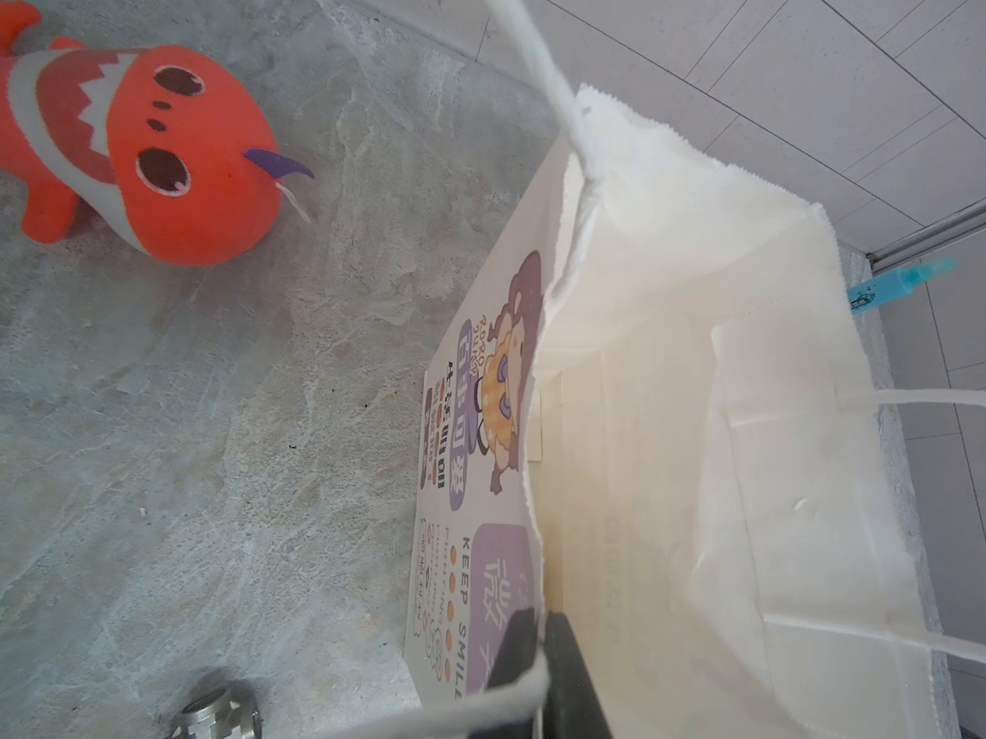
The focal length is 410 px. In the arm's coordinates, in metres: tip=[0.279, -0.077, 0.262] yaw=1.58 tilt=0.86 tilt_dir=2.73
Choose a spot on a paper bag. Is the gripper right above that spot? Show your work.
Paper bag: at (656, 488)
Where the gripper would land: (475, 604)
Offset right in the picture ~ 0.128 m
Offset up in the picture ~ 0.040 m
Picture right, in the arm's axes = (cos(yaw), sin(yaw)) = (cos(1.58), sin(1.58)) = (-0.009, 1.000)
Picture up, in the arm's axes = (-sin(yaw), cos(yaw)) = (-1.000, -0.009)
Move = offset right * picture right + offset up * picture up = 0.128 * (-0.009, 1.000) + 0.040 * (-1.000, -0.009) = (-0.041, 0.128) m
Goal = tip + move = (0.279, -0.077) + (-0.041, 0.128) = (0.238, 0.051) m
Distance to move = sqrt((-0.041)**2 + 0.128**2) = 0.134 m
Lined up (within 0.02 m)? 0.134 >= 0.02, so no
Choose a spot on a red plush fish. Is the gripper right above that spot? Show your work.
Red plush fish: at (138, 132)
Where the gripper would land: (475, 604)
Offset right in the picture ~ -0.160 m
Offset up in the picture ~ 0.217 m
Picture right, in the arm's axes = (cos(yaw), sin(yaw)) = (cos(1.58), sin(1.58)) = (-0.009, 1.000)
Picture up, in the arm's axes = (-sin(yaw), cos(yaw)) = (-1.000, -0.009)
Move = offset right * picture right + offset up * picture up = -0.160 * (-0.009, 1.000) + 0.217 * (-1.000, -0.009) = (-0.216, -0.162) m
Goal = tip + move = (0.279, -0.077) + (-0.216, -0.162) = (0.063, -0.239) m
Distance to move = sqrt((-0.216)**2 + (-0.162)**2) = 0.270 m
Lined up (within 0.02 m)? 0.270 >= 0.02, so no
